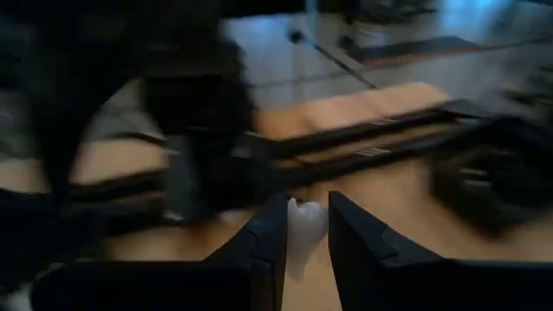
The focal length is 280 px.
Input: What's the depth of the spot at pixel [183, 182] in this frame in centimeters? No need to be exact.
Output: 30
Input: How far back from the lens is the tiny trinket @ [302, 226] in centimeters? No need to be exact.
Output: 10
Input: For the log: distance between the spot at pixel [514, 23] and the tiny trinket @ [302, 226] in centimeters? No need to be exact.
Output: 485
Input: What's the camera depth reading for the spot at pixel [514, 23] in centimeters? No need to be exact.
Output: 351
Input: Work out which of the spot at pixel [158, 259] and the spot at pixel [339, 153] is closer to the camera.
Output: spot at pixel [158, 259]
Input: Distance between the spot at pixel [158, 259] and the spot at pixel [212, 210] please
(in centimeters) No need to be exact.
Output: 7
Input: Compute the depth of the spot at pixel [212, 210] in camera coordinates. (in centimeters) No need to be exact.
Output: 28
